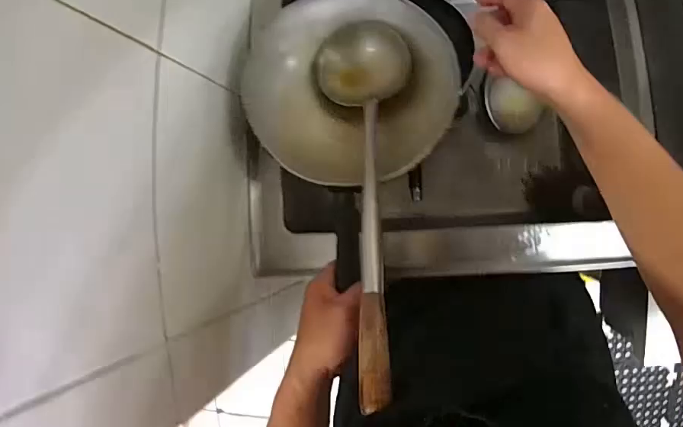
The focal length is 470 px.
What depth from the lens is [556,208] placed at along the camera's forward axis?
3.174ft

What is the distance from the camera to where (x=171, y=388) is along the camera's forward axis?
44.4 cm

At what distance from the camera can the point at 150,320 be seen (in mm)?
430

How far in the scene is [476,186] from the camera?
1031 mm

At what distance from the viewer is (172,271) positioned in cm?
47.3

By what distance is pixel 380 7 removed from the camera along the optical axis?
1.946ft

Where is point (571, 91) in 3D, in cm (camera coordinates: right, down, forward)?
(20.1, -11.0, 37.1)

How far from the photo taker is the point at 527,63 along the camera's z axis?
39.4cm

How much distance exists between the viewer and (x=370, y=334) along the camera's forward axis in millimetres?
432

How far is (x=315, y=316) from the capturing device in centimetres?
50.1
